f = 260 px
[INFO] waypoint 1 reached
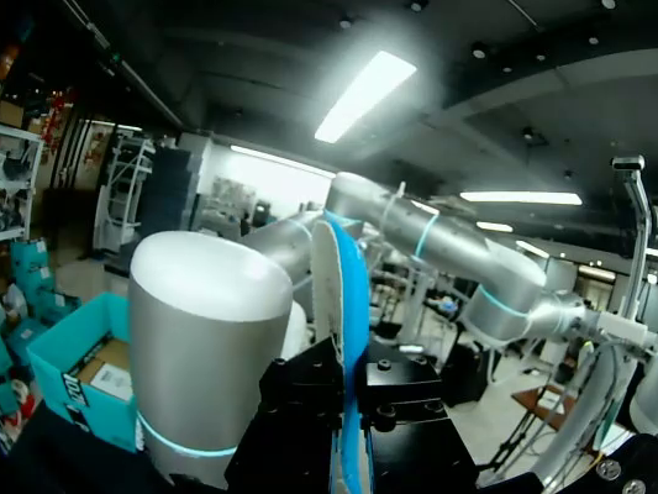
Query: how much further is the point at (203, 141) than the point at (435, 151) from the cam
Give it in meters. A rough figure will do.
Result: 1.0 m
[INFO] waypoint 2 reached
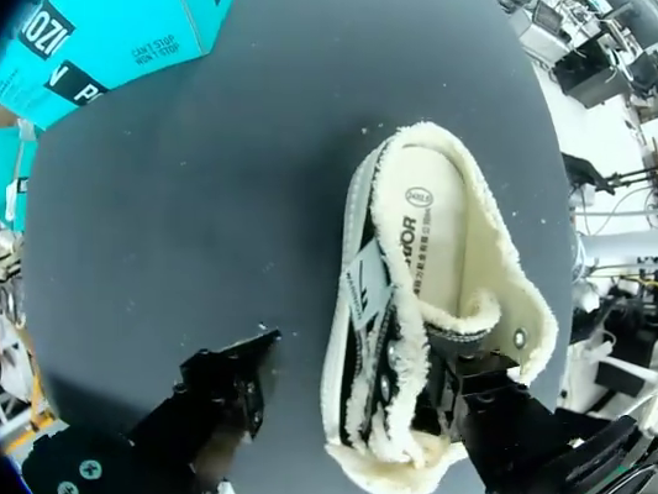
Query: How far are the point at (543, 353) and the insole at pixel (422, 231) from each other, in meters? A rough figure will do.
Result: 0.1 m
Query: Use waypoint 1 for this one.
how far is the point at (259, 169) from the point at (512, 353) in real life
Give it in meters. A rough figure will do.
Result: 5.7 m
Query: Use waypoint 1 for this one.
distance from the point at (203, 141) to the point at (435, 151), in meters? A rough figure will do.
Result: 4.4 m
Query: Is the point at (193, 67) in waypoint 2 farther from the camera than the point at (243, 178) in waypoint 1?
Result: no
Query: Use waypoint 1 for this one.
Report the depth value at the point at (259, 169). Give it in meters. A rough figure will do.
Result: 4.8 m
